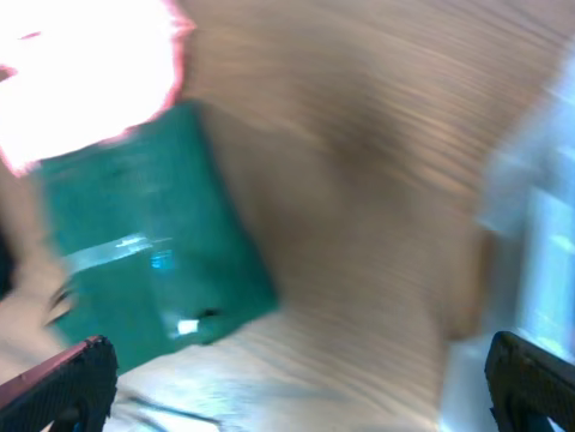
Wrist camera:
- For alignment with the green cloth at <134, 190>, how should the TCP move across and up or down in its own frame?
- left by 106 mm, down by 27 mm
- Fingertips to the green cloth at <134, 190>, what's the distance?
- 205 mm
